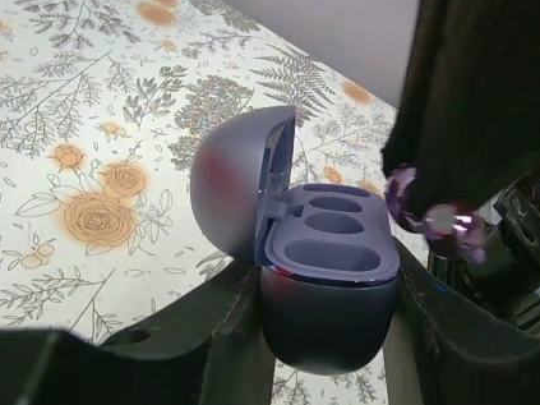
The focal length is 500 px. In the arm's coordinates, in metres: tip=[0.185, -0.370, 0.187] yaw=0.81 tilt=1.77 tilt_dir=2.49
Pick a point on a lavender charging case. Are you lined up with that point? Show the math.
Lavender charging case: pixel (317, 239)
Where the gripper would land if it went straight down: (330, 244)
Error right in the image ≈ -0.019 m
Error up in the image ≈ -0.036 m
Image right, in the arm's axes = (cos(yaw), sin(yaw)) = (cos(0.81), sin(0.81)) = (0.689, 0.724)
Image up, in the arm's axes = (-sin(yaw), cos(yaw)) = (-0.724, 0.689)
Move = error right × image right + error up × image up = -0.019 × (0.689, 0.724) + (-0.036) × (-0.724, 0.689) = (0.013, -0.039) m
New position = tip + move = (0.185, -0.370) + (0.013, -0.039) = (0.198, -0.409) m
Length of the move = √(0.013² + (-0.039)²) = 0.041 m
Lined up (within 0.02 m)? 0.041 ≥ 0.02, so no
